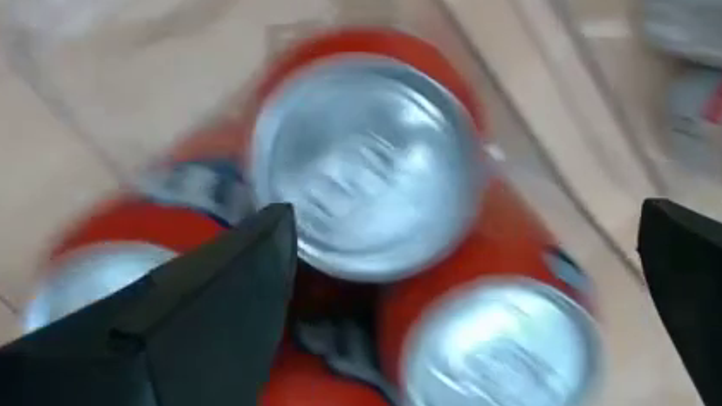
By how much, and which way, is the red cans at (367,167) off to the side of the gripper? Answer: left 2.2 cm
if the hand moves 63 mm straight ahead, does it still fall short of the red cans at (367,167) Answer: no
